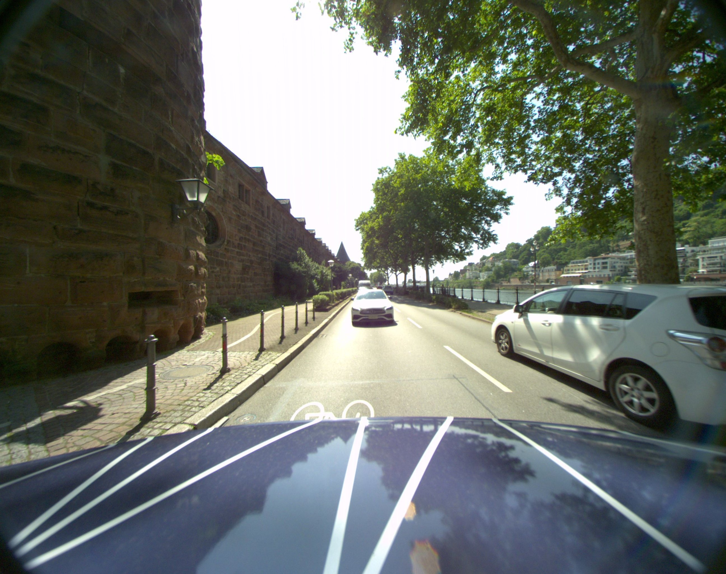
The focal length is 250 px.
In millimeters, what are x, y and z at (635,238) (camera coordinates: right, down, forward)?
(6619, -1259, 6225)

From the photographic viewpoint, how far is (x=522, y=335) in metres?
4.96

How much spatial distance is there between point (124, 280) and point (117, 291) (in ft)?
0.67

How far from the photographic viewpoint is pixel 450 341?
809 cm

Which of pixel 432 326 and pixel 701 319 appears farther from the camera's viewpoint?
pixel 432 326

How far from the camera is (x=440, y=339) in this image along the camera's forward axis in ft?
27.4

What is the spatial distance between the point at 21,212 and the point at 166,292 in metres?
2.28

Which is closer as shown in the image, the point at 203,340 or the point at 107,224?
the point at 107,224

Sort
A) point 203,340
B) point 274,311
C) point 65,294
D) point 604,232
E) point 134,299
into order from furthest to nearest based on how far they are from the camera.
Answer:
point 274,311 > point 604,232 > point 203,340 > point 134,299 > point 65,294

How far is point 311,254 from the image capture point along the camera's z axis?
3690 cm

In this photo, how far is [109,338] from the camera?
4.42m

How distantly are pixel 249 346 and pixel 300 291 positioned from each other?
16.8 m

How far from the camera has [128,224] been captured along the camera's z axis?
4670 mm

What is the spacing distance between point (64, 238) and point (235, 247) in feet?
38.2

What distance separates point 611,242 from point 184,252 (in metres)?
14.3

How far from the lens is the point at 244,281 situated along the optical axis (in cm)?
1601

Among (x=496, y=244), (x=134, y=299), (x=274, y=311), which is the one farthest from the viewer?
(x=496, y=244)

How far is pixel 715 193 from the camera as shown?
8254mm

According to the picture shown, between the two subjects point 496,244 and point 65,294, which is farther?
point 496,244

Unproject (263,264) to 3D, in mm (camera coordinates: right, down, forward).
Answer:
(-7523, -1913, 18973)

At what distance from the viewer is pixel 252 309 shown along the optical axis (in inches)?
574

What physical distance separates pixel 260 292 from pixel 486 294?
18.2 metres

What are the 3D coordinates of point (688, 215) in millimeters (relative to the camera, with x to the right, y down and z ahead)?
(11588, -2642, 9120)
